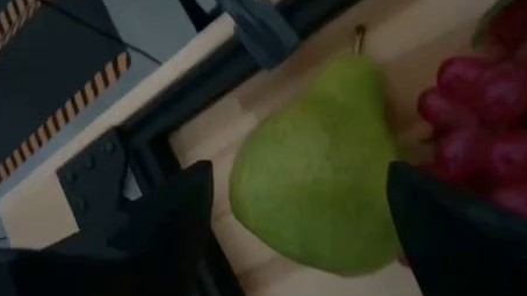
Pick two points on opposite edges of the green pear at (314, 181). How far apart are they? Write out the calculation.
Physical span ≈ 7.5 cm
Endpoints: (312, 80), (316, 267)
Span in pixels = √((316 - 312)² + (267 - 80)²) = 187 px
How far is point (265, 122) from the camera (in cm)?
14.7
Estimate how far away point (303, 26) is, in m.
0.184
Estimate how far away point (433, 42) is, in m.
0.178
